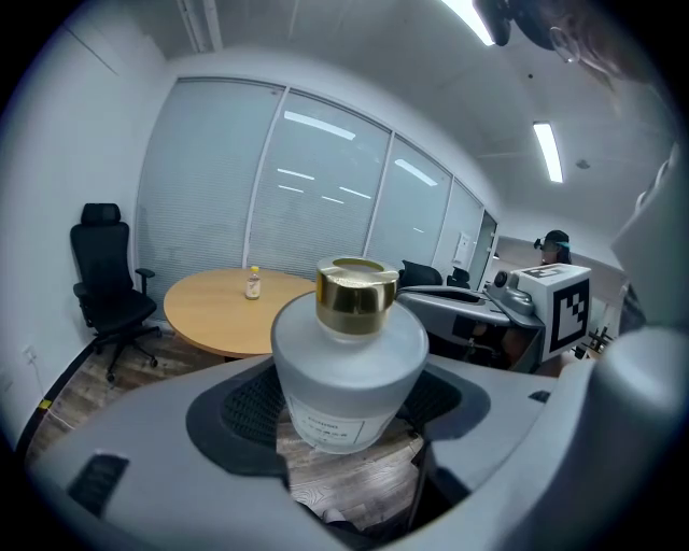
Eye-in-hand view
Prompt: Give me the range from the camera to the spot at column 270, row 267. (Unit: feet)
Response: 4.4

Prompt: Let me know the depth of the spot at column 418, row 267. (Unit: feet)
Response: 3.1

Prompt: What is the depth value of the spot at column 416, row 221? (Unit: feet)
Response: 5.8

